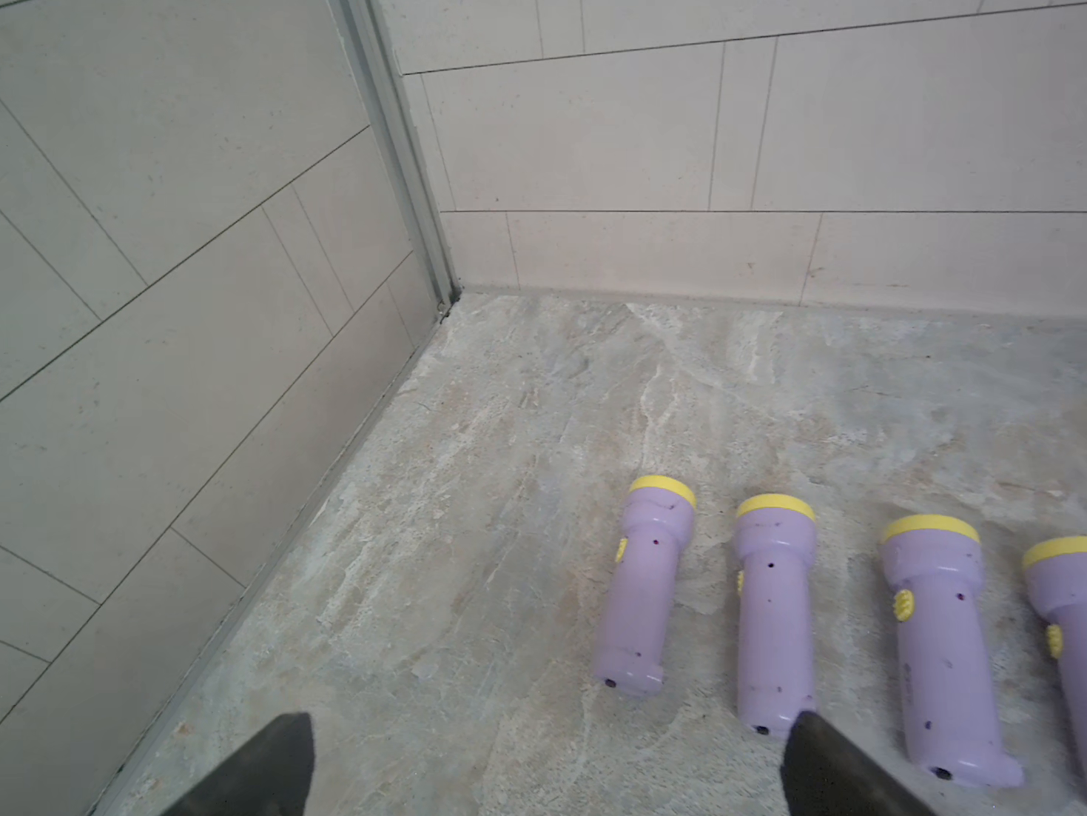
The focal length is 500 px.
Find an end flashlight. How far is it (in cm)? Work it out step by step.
Pixel: (644, 591)
Endpoints: (612, 577), (674, 589)
Apparent size = sqrt((674 - 612)^2 + (589 - 577)^2) = 63 px
True size ≈ 3.6 cm
Depth = focal length * true size / apparent size = 500 * 3.6 / 63 = 28.6 cm
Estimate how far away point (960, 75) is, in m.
0.355
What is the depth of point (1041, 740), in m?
0.242
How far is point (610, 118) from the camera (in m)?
0.455
